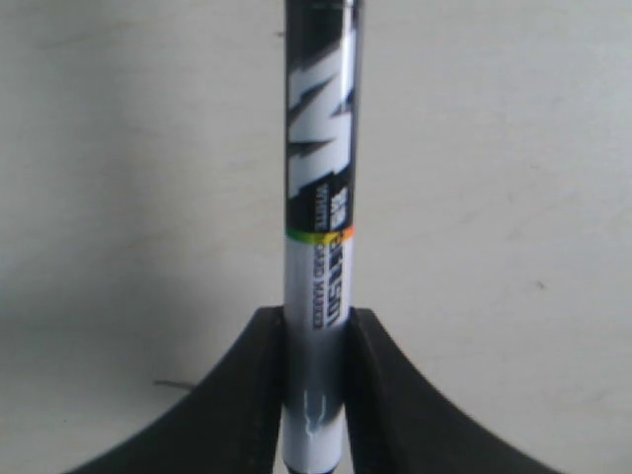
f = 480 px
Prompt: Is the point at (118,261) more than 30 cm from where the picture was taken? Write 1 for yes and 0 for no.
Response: 0

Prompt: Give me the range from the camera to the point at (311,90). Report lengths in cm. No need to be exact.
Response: 9 cm

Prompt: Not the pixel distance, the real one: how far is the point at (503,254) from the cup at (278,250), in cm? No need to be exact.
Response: not in view

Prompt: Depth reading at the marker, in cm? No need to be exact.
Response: 9 cm

